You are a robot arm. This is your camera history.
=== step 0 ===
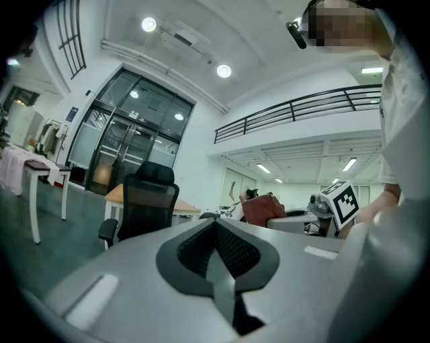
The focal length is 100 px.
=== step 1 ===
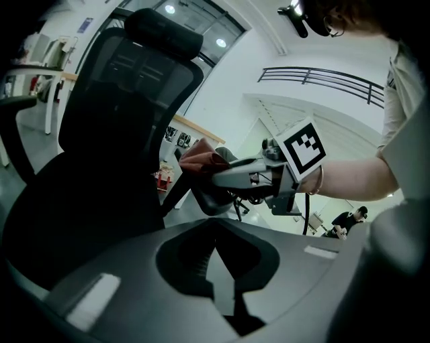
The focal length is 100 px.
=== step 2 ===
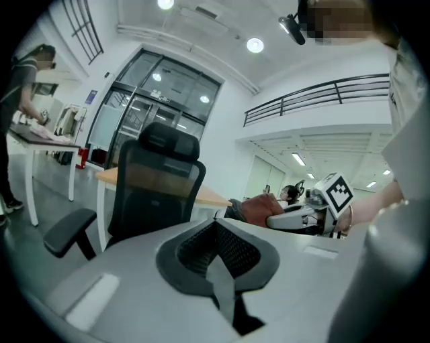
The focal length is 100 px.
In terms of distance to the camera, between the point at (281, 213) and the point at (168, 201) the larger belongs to the point at (168, 201).
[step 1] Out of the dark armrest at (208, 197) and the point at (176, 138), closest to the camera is the dark armrest at (208, 197).
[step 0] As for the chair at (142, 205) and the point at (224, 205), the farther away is the point at (224, 205).
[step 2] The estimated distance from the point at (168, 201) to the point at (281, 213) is 0.53m.
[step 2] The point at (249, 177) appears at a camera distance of 3.98m.
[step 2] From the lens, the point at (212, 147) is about 3.22m away.
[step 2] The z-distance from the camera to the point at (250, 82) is 3.13m.
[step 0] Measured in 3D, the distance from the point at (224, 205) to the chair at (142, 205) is 4.16m.
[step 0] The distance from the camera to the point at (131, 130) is 2.57m.
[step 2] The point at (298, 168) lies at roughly 4.48m from the camera.
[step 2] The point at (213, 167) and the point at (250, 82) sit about 3.67m from each other.
